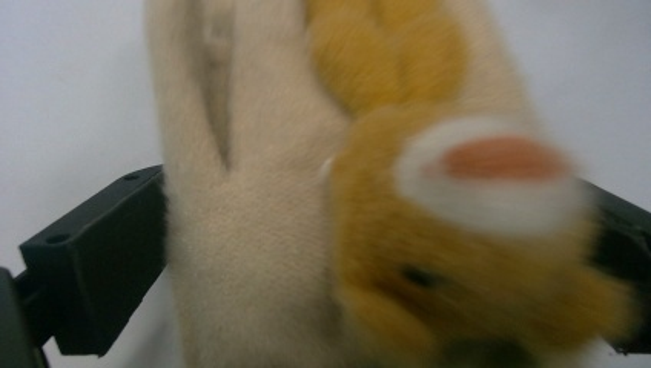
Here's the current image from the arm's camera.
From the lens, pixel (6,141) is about 11 cm away.
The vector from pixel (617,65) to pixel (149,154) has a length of 17 cm.
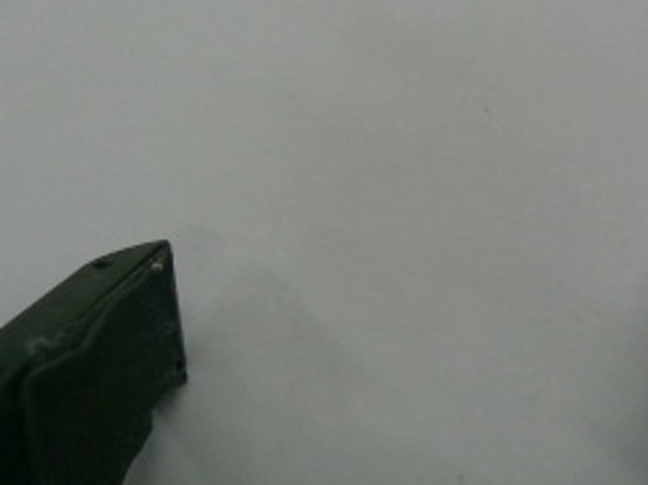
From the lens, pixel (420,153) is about 12 cm away.
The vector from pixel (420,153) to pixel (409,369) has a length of 4 cm.
